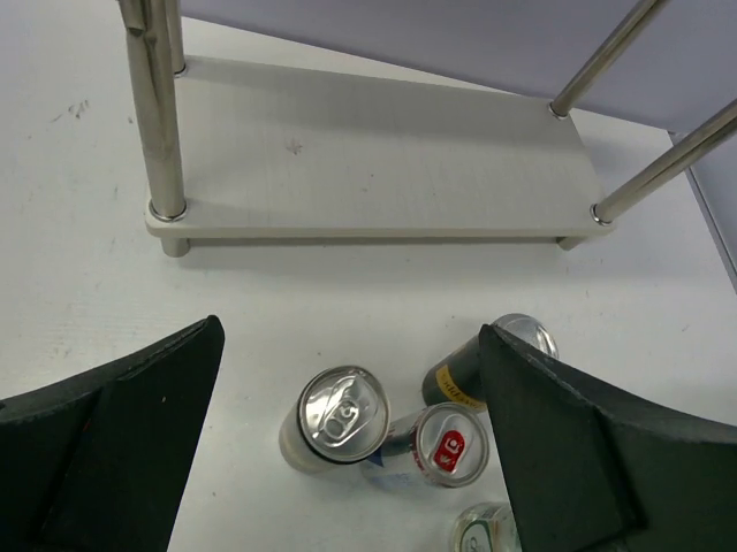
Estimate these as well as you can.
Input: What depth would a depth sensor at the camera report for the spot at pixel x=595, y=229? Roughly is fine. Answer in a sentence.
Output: It's 20 inches away.
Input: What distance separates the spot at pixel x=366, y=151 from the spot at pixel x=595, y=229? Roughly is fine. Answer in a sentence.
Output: I get 11 inches.
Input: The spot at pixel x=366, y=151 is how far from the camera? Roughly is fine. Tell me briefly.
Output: Approximately 18 inches.
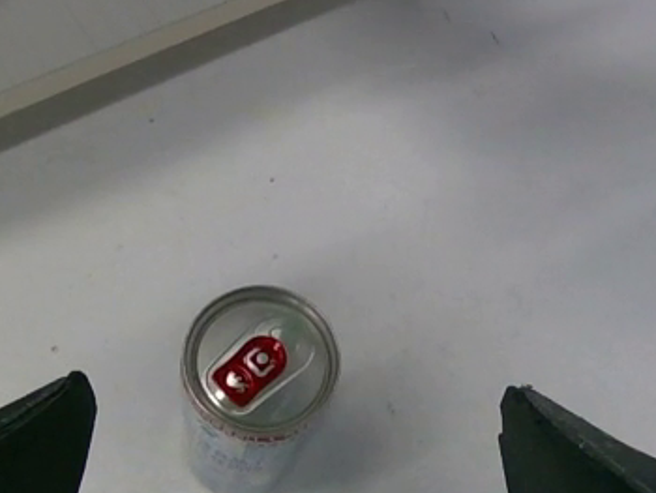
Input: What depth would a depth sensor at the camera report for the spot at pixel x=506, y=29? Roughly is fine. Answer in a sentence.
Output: It's 20 inches away.
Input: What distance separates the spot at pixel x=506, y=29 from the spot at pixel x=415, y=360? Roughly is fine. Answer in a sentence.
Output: I get 10 inches.
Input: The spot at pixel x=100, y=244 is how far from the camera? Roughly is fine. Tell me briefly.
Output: Approximately 15 inches.
